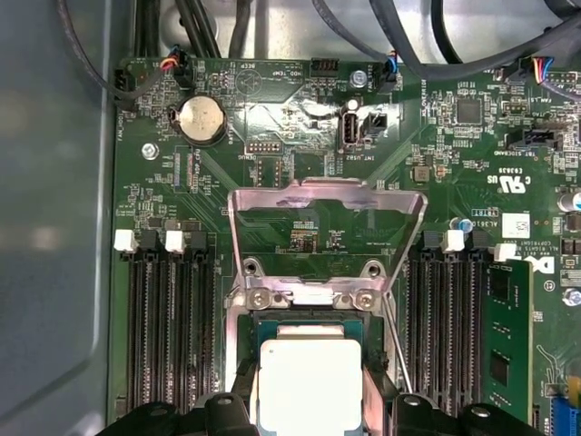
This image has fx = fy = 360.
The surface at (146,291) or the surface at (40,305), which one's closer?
The surface at (40,305)
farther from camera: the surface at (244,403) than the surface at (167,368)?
No
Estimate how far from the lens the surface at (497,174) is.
166 mm
